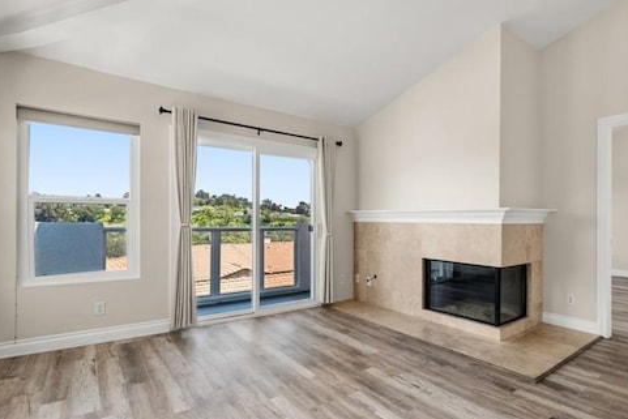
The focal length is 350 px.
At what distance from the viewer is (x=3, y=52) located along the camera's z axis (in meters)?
3.08

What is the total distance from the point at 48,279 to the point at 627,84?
18.6 ft

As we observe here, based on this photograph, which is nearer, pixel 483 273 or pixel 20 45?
pixel 20 45

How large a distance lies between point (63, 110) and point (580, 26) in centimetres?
512

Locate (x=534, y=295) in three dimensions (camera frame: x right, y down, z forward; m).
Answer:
(2.39, 0.93, 3.59)

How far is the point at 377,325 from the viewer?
376 cm

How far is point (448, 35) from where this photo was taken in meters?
3.41

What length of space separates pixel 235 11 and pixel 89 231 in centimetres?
240

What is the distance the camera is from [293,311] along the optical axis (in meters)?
4.39

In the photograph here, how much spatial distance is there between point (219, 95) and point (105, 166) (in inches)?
53.4

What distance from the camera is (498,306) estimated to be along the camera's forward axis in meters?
3.24

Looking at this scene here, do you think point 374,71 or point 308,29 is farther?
point 374,71

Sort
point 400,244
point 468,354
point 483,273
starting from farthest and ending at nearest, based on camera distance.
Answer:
point 400,244 > point 483,273 > point 468,354

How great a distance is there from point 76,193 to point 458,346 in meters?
3.78

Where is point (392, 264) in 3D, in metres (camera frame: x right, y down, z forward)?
(1.02, 0.71, 4.39)

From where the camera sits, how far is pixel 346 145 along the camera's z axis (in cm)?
498

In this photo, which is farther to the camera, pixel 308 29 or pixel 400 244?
pixel 400 244

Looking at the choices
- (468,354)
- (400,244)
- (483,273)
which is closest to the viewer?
(468,354)

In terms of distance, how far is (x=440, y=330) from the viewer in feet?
11.5

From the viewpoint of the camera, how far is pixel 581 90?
137 inches

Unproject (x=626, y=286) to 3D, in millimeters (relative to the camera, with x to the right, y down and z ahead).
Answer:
(5149, 1272, 5360)

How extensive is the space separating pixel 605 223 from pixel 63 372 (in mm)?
4908

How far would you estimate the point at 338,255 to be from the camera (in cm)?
489
